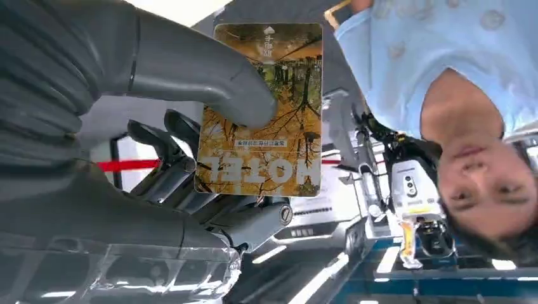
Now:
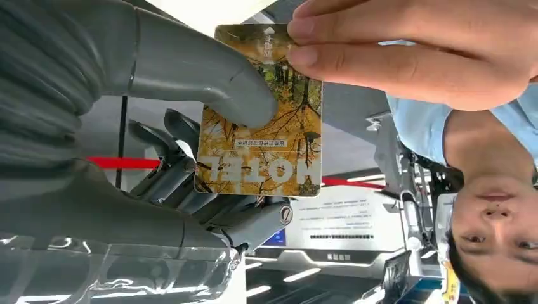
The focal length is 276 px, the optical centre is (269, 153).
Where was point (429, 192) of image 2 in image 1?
[383, 163]
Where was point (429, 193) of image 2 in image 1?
[381, 163]
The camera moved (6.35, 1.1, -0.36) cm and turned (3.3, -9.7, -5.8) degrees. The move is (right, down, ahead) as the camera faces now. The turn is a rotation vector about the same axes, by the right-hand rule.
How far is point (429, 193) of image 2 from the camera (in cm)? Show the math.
Same point in image 1: (381, 163)
Lens distortion: small
Corrected for the turn = (381, 163) rotated by (-3.3, 9.7, 5.8) degrees = (438, 195)
Shift in x = 438 - 429 = 9 px, too small to triangulate
Depth ≈ 172.4 cm
